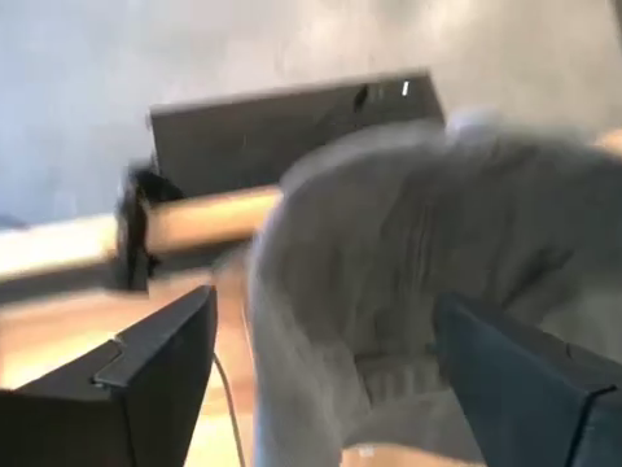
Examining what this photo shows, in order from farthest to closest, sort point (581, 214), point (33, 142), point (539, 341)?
1. point (33, 142)
2. point (581, 214)
3. point (539, 341)

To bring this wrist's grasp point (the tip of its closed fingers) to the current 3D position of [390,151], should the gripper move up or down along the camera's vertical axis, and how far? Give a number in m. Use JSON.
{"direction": "up", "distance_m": 0.047}

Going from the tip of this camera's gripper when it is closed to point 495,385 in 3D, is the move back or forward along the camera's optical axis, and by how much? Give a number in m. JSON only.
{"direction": "back", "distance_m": 0.030}

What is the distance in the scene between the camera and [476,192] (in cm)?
16.9

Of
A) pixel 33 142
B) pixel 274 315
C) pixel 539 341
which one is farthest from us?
pixel 33 142

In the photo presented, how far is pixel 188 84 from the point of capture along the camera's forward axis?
117.3 centimetres

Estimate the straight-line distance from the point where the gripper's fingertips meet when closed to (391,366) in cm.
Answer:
11.2

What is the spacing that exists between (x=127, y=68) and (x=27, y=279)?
3.554 feet

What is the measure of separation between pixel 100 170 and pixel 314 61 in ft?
2.21

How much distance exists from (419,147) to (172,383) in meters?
0.10

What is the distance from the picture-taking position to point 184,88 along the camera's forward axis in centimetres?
117.1

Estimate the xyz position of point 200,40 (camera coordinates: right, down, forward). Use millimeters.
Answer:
(-318, -552, 1191)

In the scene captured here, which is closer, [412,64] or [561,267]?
[561,267]

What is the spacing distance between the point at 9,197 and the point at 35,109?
0.25 metres

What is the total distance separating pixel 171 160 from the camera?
635 mm

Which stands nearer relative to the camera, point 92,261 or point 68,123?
point 92,261

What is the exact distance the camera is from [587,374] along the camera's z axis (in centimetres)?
6.4

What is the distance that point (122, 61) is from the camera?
116.5 cm

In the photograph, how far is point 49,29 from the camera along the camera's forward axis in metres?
1.16

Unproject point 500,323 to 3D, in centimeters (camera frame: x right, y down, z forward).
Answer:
(3.7, 1.8, 8.4)

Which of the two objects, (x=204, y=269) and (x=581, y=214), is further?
(x=204, y=269)

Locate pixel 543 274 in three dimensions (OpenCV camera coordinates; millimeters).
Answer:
(101, 18, 184)

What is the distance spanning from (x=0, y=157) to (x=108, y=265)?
112.9 centimetres

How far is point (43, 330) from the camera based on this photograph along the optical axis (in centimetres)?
26.8

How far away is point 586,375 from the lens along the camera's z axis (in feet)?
0.21

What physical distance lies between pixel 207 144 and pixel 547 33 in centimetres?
118.6

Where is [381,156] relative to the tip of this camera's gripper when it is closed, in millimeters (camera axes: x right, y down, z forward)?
(16, -45, 28)
